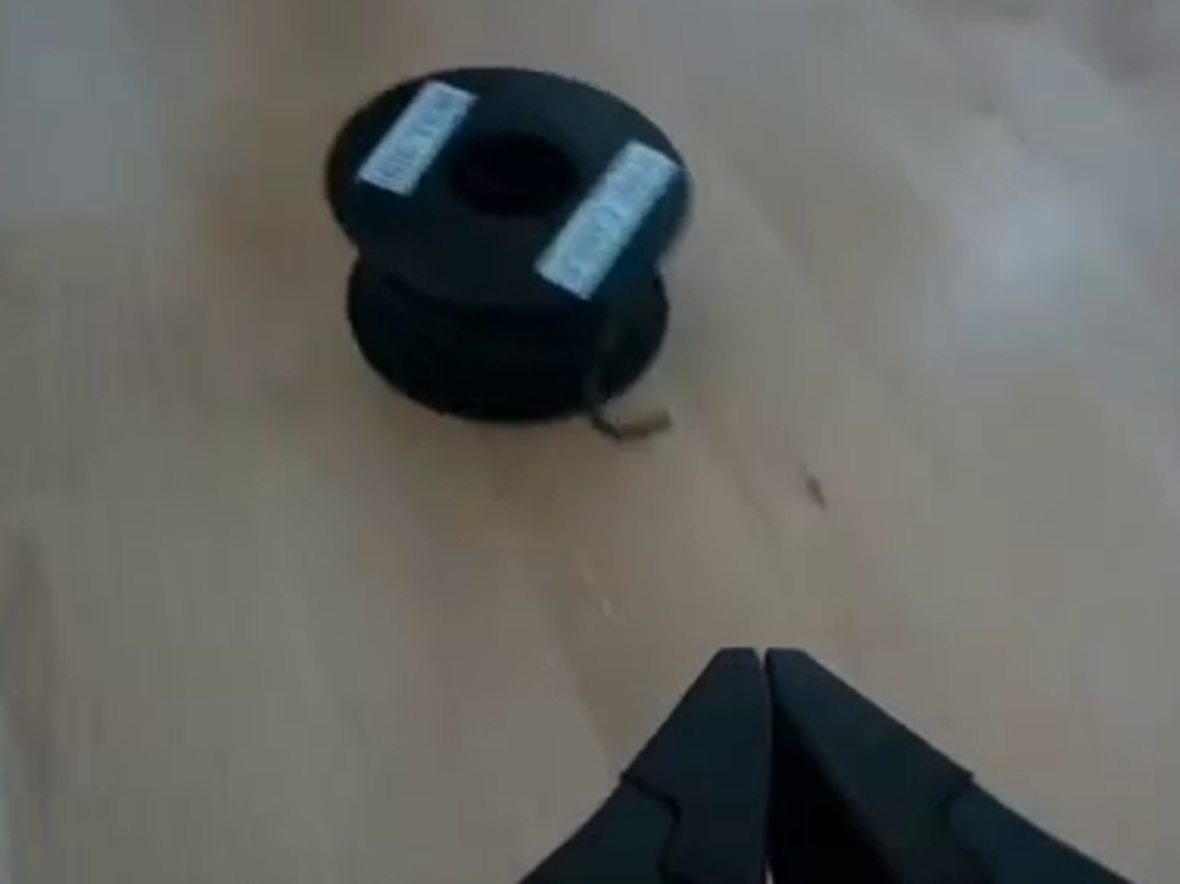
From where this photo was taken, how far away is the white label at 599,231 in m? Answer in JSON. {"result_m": 0.185}
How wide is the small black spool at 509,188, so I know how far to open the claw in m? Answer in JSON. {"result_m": 0.056}
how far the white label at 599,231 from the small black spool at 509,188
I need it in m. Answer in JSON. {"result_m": 0.025}
